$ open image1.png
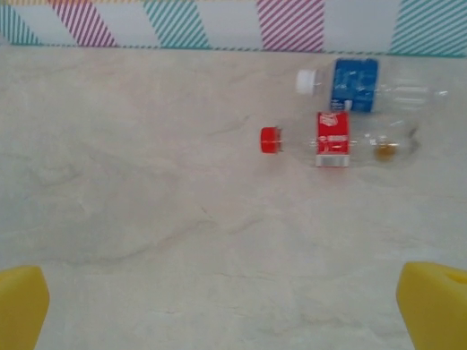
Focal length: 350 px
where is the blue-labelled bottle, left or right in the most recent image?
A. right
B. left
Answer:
A. right
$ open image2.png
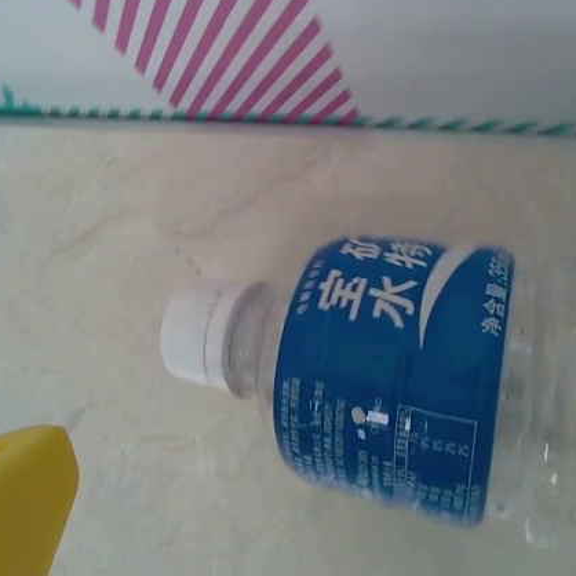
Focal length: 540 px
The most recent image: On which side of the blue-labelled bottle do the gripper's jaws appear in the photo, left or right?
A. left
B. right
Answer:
A. left
